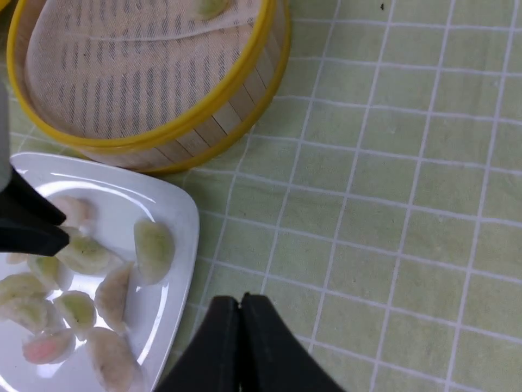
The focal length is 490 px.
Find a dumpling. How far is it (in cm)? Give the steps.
Pixel: (150, 232)
Edge pixels: (152, 221), (158, 281)
Size in pixels = √((158 - 152)² + (281 - 221)²) = 60 px
True size ≈ 5.2 cm
Depth = focal length × true size / size in pixels = 490 × 5.2 / 60 = 42.5 cm
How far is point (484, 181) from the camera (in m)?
0.37
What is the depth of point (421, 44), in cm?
41.8
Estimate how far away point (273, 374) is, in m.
0.08
